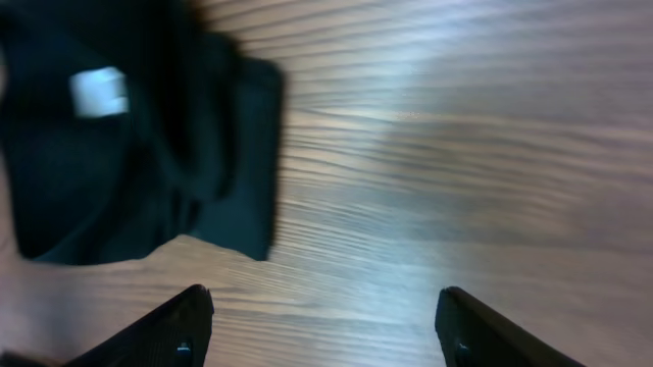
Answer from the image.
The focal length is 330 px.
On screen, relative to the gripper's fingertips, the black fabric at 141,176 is higher.
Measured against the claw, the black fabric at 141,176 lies left.
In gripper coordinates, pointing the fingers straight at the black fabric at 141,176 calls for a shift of 152 mm left and 38 mm down.
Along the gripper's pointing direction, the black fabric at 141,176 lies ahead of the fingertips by 177 mm.
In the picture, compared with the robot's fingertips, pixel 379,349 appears lower.
